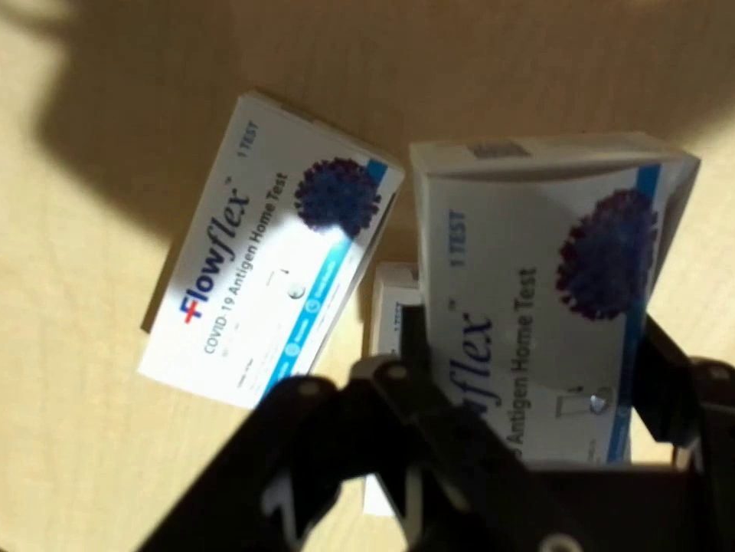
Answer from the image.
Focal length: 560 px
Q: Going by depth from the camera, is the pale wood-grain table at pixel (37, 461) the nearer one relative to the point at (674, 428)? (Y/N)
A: N
